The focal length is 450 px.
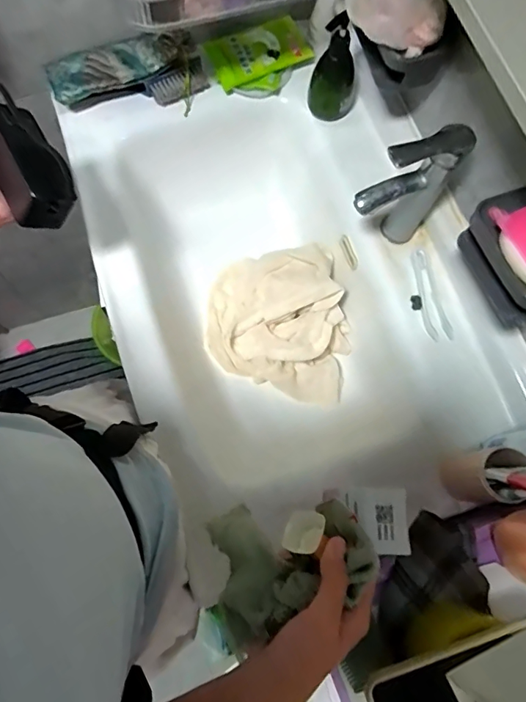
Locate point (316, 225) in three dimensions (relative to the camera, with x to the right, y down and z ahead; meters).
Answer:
(0.090, -0.214, 0.796)

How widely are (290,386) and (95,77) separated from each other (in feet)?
1.842

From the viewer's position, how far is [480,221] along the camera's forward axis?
513 millimetres

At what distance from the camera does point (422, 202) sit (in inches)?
24.48

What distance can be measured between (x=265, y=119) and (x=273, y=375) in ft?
1.364

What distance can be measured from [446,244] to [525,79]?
0.716 ft

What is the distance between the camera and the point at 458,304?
2.159 feet

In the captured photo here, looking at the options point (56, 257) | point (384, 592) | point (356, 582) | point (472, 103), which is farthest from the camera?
point (56, 257)

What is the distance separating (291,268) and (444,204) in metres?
0.230

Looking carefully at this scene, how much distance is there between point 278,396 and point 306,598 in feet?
1.539

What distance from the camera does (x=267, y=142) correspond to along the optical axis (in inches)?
30.14

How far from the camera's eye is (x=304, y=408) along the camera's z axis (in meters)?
0.750

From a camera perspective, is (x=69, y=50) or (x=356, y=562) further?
(x=69, y=50)

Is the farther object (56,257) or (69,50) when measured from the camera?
(56,257)

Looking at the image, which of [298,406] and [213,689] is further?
[298,406]

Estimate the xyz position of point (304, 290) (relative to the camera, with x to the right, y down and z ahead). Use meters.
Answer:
(0.061, -0.088, 0.684)

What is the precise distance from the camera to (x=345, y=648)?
291 millimetres

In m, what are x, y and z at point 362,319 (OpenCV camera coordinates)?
(0.161, -0.050, 0.753)

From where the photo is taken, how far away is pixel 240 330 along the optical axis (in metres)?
0.741

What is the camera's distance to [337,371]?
74.5 centimetres

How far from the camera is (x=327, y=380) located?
29.34 inches

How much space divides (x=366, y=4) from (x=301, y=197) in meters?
0.283

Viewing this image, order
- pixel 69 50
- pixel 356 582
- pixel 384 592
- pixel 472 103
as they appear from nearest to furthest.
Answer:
pixel 356 582, pixel 384 592, pixel 472 103, pixel 69 50
